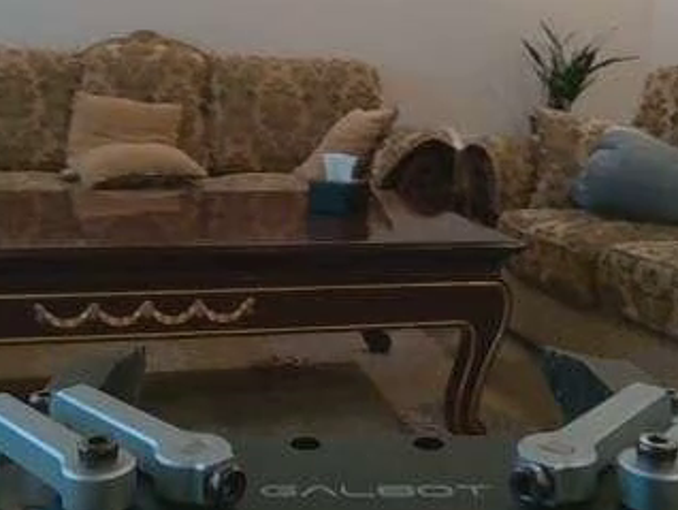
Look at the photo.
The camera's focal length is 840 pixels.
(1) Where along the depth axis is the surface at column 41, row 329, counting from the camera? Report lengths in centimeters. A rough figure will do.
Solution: Maybe 176 centimeters.
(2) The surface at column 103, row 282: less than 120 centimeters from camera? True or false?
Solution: False
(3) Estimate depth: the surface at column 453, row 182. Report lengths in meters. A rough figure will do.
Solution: Maybe 3.28 meters.
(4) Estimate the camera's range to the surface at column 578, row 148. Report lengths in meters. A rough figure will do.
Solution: 2.88 meters or so.
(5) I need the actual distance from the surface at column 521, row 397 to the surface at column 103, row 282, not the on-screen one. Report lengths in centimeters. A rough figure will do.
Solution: The distance is about 126 centimeters.
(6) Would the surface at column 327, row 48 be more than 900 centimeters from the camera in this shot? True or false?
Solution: False
